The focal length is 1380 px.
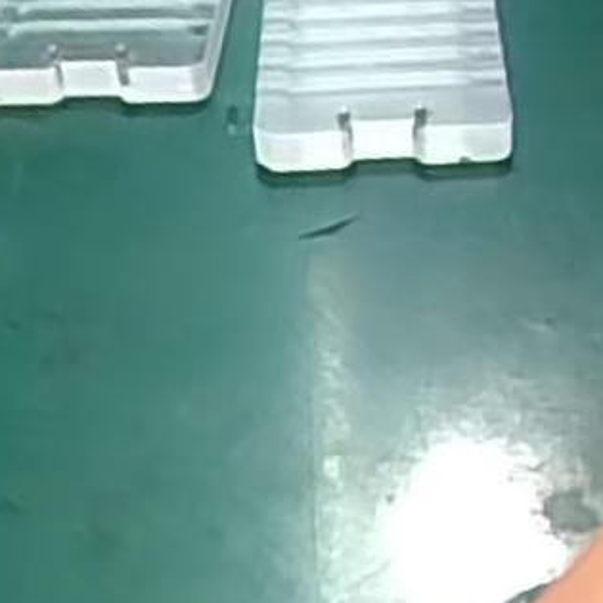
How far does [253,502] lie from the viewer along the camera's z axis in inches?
11.26

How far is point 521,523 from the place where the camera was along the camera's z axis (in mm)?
274

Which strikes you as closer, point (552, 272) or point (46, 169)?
point (552, 272)

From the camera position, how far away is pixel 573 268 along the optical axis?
1.066 feet

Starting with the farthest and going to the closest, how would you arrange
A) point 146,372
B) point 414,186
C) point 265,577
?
point 414,186, point 146,372, point 265,577

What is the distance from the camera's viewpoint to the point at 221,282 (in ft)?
1.083

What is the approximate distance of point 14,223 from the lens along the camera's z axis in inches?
13.98

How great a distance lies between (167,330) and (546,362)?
3.41 inches

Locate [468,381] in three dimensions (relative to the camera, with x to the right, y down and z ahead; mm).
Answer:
(37, 18, 305)

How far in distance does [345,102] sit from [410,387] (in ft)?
0.304

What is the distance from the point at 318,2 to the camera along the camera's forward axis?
39.7 cm

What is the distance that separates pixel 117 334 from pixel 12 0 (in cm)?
14.0

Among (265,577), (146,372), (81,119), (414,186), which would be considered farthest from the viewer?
(81,119)

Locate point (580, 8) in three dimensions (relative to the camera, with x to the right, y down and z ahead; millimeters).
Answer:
(82, -85, 393)

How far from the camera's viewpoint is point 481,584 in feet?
0.856

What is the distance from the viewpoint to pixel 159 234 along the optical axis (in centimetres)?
34.4

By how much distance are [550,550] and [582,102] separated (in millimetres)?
146

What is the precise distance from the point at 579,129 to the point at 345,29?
0.246 ft

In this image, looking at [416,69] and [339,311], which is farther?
[416,69]

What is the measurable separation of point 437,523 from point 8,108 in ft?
0.615

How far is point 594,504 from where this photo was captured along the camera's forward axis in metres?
0.276

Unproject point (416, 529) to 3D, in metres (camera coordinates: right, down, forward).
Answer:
(0.023, 0.045, 0.277)

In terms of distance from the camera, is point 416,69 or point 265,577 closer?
point 265,577
